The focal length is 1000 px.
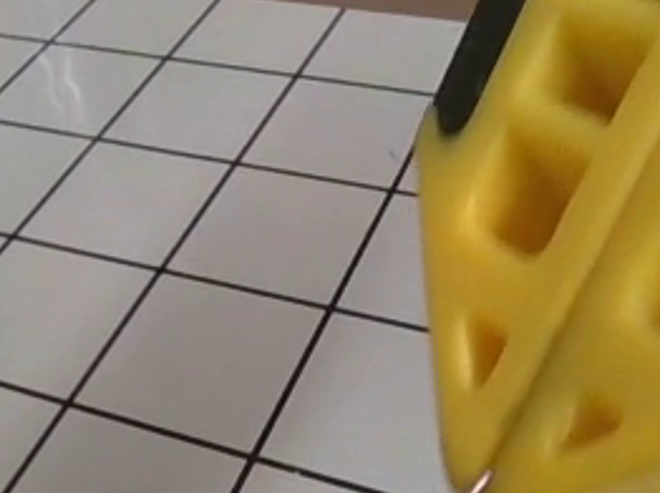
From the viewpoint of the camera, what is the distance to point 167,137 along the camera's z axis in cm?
64.3

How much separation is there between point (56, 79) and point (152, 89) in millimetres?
75

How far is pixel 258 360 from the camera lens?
492 mm

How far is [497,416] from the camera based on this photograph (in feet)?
0.290

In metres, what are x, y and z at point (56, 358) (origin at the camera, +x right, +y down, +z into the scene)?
(-0.141, 0.058, 0.502)

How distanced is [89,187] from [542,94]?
1.770 feet

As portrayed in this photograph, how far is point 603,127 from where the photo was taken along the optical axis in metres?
0.089

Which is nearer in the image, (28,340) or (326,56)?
(28,340)

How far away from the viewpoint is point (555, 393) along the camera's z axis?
0.281 feet

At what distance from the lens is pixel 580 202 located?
8.7cm

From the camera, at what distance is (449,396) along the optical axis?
0.303 feet

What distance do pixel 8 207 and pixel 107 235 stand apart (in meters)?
0.073

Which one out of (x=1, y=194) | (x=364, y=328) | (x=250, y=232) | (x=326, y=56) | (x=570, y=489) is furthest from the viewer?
(x=326, y=56)

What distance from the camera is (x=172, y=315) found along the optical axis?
20.43 inches

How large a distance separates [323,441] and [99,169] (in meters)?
0.258

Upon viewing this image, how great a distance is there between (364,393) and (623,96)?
0.388 meters

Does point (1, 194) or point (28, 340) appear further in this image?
point (1, 194)

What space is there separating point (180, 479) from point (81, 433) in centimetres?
5.8

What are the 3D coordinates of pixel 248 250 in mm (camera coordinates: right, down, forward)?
(-46, 3, 555)

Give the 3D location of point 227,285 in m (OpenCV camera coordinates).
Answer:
(-0.055, 0.021, 0.535)

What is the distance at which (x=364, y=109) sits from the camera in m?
0.648

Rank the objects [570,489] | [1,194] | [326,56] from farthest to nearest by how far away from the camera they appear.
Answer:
[326,56], [1,194], [570,489]
